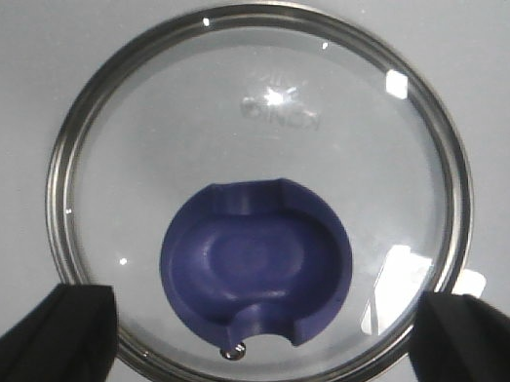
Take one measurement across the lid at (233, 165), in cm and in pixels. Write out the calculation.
Real span ≈ 17.8 cm
Endpoints: (138, 37), (383, 368)
Span in pixels = √((383 − 138)² + (368 − 37)²) = 412 px
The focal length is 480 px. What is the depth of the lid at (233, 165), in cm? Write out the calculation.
Depth = focal length × real span / span in pixels = 480 × 17.8 / 412 = 20.7 cm
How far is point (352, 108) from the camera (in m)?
0.20
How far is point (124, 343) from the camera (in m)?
0.21
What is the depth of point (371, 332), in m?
0.22
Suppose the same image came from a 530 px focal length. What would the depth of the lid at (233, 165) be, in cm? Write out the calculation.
Depth = focal length × real span / span in pixels = 530 × 17.8 / 412 = 22.9 cm
